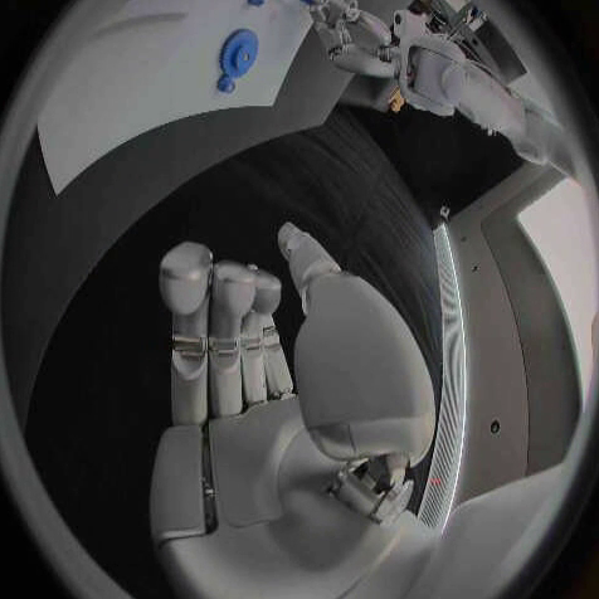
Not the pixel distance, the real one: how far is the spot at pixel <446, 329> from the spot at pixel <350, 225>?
About 1.56 metres.

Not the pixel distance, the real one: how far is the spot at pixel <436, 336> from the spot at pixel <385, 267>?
About 0.94 metres.

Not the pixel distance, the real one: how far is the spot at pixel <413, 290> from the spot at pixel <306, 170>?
About 1.14 metres.

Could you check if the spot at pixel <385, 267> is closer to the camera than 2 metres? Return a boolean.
True

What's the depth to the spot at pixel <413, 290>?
About 1.27 metres.

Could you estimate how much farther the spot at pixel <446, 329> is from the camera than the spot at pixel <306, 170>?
About 0.59 metres.

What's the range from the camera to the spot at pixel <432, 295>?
About 1.54 metres.

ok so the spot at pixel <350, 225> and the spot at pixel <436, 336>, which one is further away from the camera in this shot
The spot at pixel <436, 336>.

